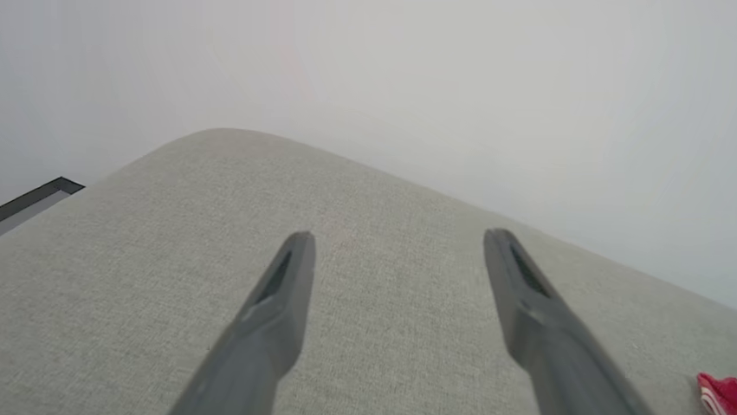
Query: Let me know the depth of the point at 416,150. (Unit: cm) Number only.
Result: 64.0
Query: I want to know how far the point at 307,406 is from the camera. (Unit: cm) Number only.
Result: 23.2
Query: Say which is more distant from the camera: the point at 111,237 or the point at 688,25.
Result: point at 688,25
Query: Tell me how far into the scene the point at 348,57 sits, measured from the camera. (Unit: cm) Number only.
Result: 59.4
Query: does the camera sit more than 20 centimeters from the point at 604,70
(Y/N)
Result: Y
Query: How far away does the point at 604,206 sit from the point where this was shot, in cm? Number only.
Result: 62.0
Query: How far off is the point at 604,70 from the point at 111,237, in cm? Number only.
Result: 56.8
